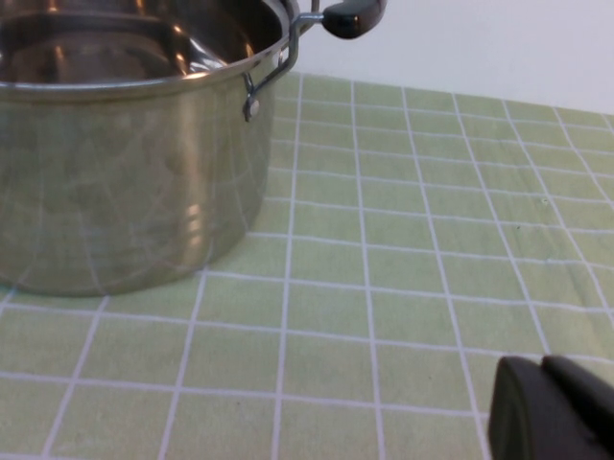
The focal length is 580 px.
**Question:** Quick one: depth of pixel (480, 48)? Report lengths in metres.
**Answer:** I'd estimate 0.498 m.

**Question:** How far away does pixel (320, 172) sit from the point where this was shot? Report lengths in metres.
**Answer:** Close to 0.394 m.

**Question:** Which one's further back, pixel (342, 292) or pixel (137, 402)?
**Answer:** I think pixel (342, 292).

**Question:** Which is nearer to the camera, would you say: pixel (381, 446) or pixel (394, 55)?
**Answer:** Looks like pixel (381, 446).

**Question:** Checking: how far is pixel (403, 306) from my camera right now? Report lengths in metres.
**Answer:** It's 0.311 m away.

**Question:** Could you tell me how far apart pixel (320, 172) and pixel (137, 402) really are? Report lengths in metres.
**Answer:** Somewhere around 0.202 m.

